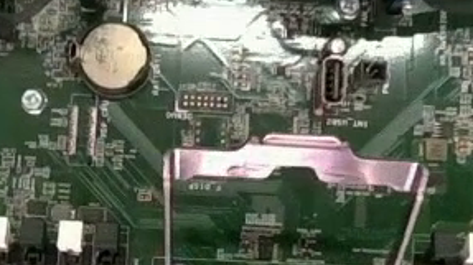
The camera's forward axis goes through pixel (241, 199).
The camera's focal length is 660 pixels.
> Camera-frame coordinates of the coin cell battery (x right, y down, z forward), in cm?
(-3.9, -4.3, 19.4)
